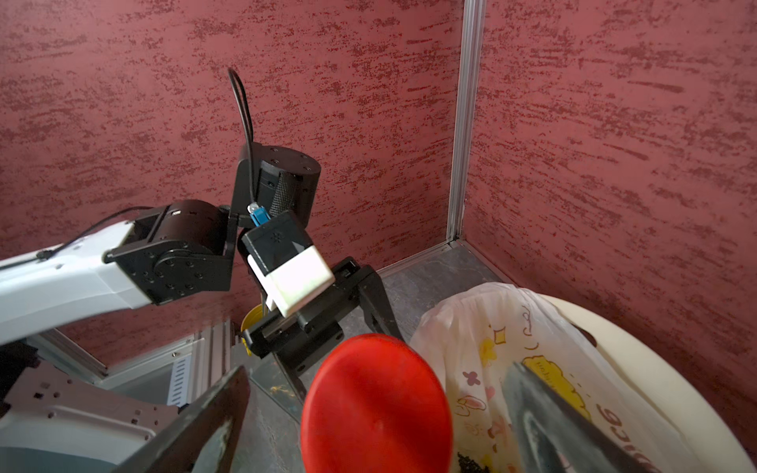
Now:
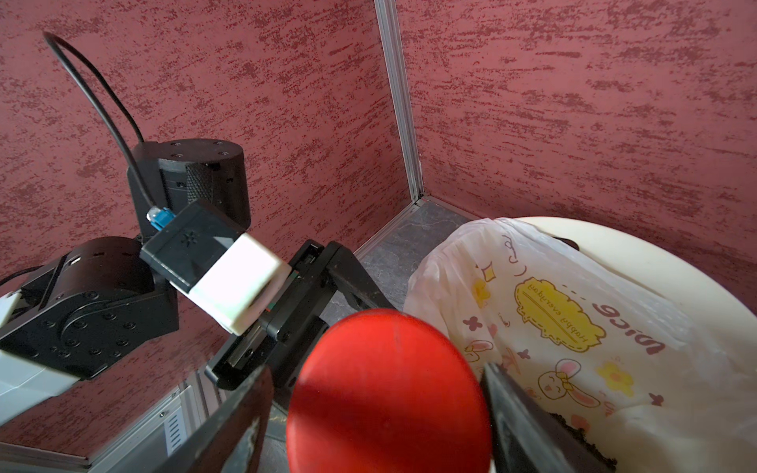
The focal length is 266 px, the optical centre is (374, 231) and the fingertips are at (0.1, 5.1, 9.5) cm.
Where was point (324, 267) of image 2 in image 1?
[356, 284]
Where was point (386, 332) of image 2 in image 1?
[393, 358]
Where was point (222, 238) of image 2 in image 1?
[297, 244]
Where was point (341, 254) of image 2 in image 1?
[372, 278]
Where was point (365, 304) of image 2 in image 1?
[379, 326]
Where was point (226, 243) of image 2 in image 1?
[298, 248]
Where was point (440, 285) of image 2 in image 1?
[450, 332]
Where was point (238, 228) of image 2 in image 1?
[309, 240]
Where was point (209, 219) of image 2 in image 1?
[292, 228]
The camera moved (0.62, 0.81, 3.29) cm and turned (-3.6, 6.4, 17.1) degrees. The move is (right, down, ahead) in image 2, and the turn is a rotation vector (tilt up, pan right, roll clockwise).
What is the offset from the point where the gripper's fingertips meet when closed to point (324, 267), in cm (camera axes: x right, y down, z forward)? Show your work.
Match in image 1: (356, 284)
Lens distortion: small, but non-square pixels can throw off triangulation
Depth ≈ 18.0 cm
Right of the camera ≈ -3.4 cm
Down from the camera ≈ 2.2 cm
From the fingertips = (right, down, depth) − fingertips = (-3.4, 2.2, 18.0) − (0.1, 5.1, 9.5) = (-3.5, -2.9, 8.5) cm
If I closed now, would that point be between the fingertips? no
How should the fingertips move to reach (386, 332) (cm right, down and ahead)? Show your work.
Match in image 1: (393, 358)
Lens distortion: small, but non-square pixels can throw off triangulation
Depth ≈ 8.9 cm
Right of the camera ≈ 0.4 cm
Down from the camera ≈ 3.2 cm
From the fingertips = (right, down, depth) − fingertips = (0.4, 3.2, 8.9) − (0.1, 5.1, 9.5) = (0.3, -1.9, -0.6) cm
If I closed now, would that point be between the fingertips? no
